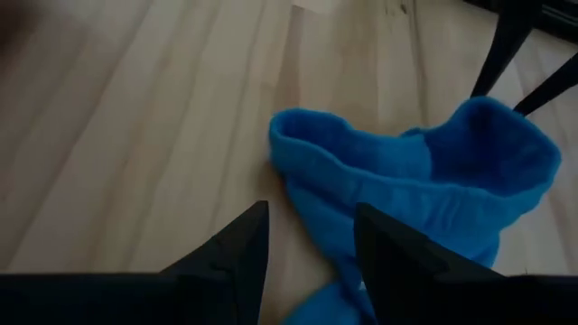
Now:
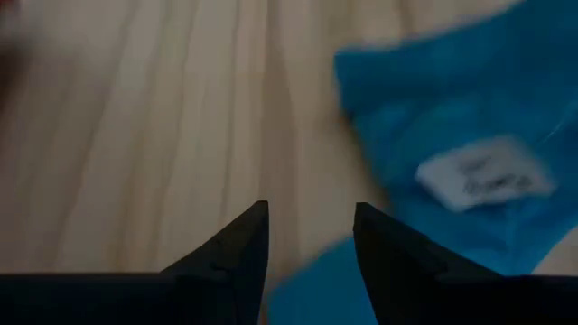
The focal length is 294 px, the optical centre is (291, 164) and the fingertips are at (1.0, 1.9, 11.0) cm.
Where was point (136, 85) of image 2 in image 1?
[145, 69]
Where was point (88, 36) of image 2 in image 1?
[104, 11]
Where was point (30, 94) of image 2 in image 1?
[31, 56]
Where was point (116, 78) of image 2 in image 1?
[125, 57]
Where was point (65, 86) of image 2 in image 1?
[71, 55]
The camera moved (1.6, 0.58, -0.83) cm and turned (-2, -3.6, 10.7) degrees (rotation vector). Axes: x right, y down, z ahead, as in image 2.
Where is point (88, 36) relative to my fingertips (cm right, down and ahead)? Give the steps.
Same point in image 1: (104, 11)
Lens distortion: small
With the camera's turn undone = (104, 11) rotated by (2, 3.6, -10.7) degrees = (101, 39)
Shift in x = 101 - 88 = 13 px
Pixels from centre = 101 - 291 = -190 px
Depth = (focal length * move right - pixels from centre * move ahead) / shift = (294 * 1.6 - (-190) * (-0.83)) / 13 = (470.4 - 157.7) / 13 = 312.7 / 13 = 24.1 cm
Right of the camera ≈ -16.9 cm
Down from the camera ≈ -10.7 cm
From the fingertips = (right, down, depth) - fingertips = (-16.9, -10.7, 24.1) - (1.0, 1.9, 11.0) = (-17.9, -12.6, 13.1) cm
Would closing now pinch that exact spot? no
